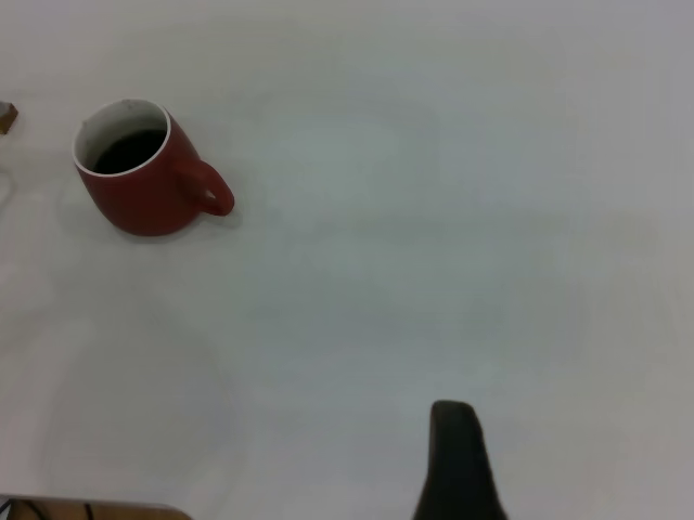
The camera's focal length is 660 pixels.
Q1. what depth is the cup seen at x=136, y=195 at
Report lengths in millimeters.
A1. 512 millimeters

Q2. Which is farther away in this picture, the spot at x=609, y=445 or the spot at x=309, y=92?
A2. the spot at x=309, y=92

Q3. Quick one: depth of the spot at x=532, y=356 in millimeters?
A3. 485 millimeters

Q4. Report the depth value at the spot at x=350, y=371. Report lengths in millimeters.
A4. 493 millimeters

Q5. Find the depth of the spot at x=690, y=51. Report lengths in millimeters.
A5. 613 millimeters

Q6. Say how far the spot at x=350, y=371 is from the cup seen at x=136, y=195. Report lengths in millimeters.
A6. 213 millimeters

